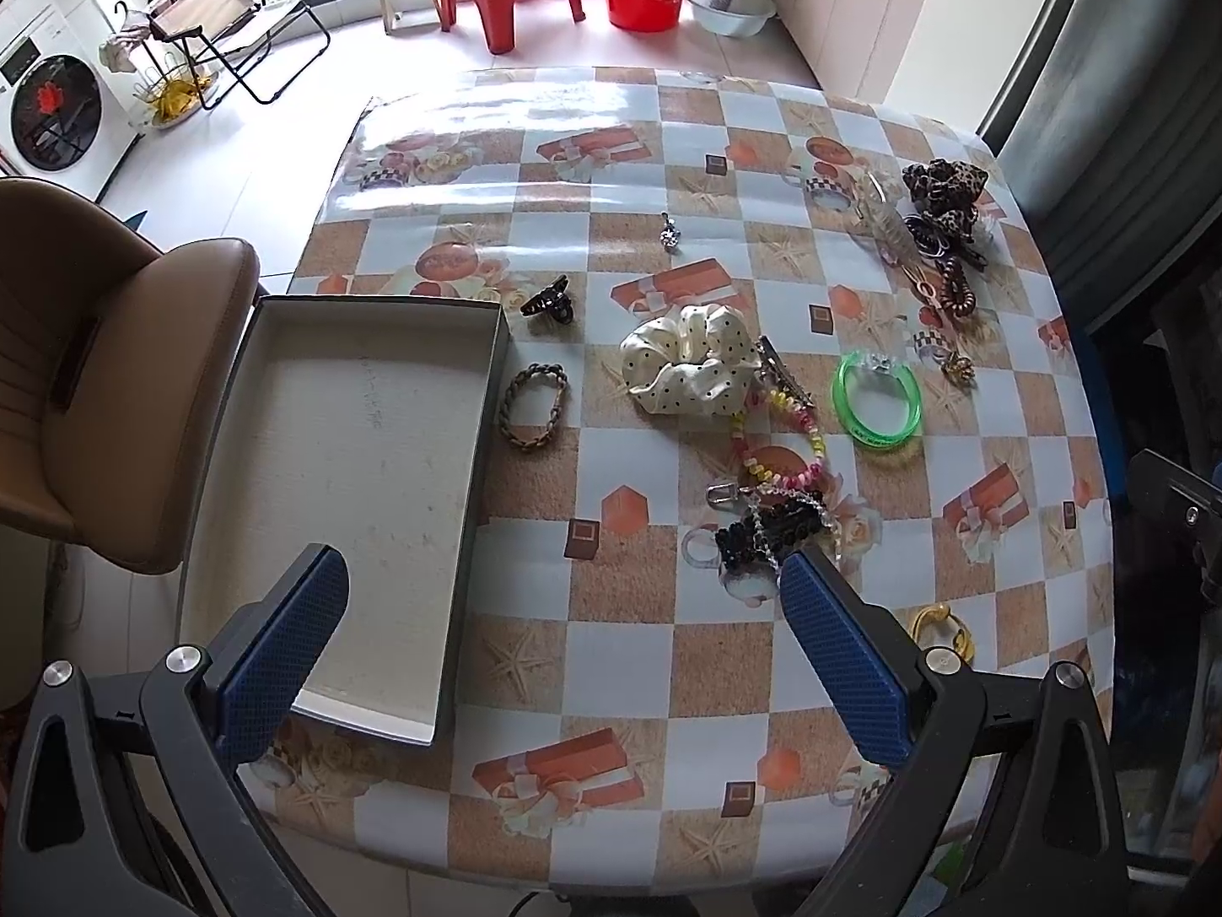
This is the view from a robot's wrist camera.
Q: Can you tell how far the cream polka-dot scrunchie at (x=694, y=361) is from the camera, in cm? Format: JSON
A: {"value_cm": 34.3}
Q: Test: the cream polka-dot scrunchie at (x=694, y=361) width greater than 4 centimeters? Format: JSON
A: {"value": true}
